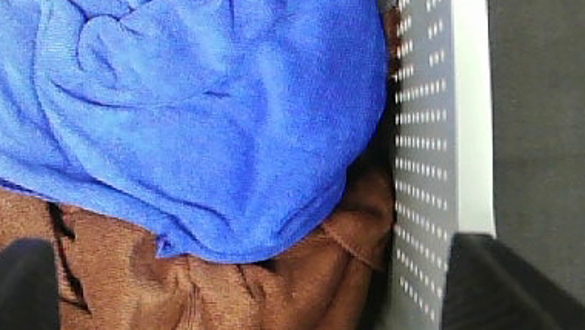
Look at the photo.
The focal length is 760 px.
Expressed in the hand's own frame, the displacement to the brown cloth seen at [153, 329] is 3.8 cm left, 13.8 cm down and 16.8 cm forward.
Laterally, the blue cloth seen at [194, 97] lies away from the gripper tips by 2.1 cm left.
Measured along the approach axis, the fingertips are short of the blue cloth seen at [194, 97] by 21.4 cm.
